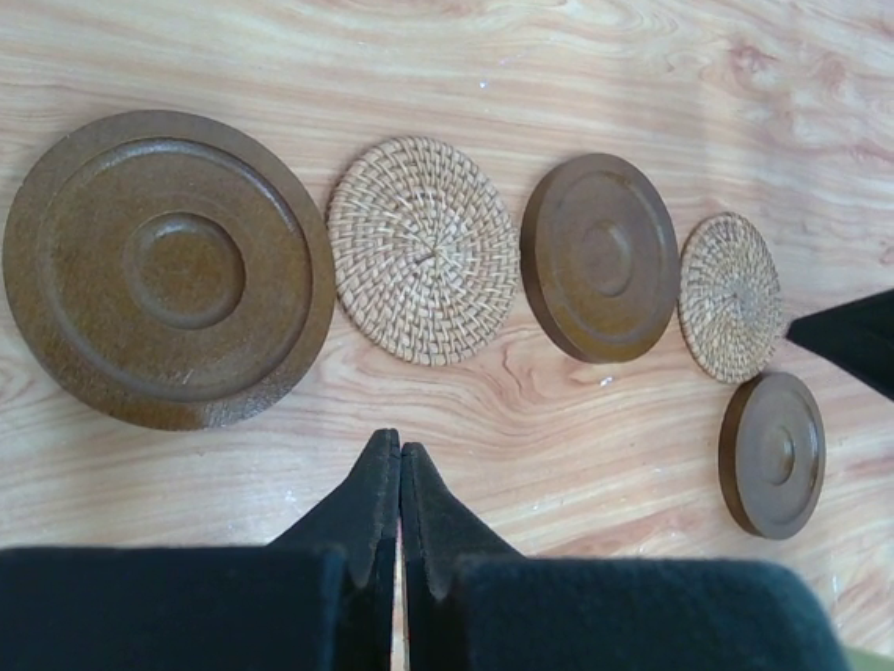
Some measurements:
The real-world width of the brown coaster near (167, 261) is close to 107 millimeters.
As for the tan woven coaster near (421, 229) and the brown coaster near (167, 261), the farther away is the tan woven coaster.
